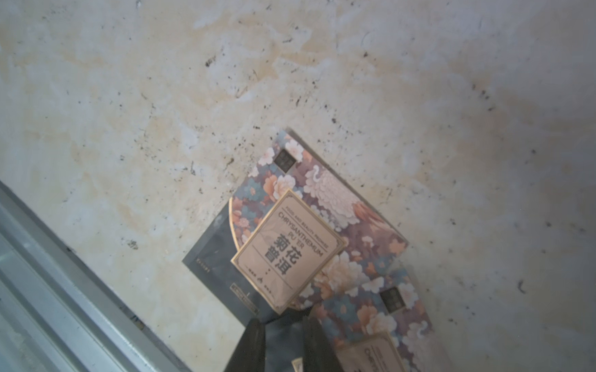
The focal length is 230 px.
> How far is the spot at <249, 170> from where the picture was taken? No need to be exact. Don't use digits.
twelve centimetres
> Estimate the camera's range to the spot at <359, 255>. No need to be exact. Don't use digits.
eleven centimetres
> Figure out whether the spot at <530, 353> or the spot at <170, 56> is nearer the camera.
the spot at <530, 353>
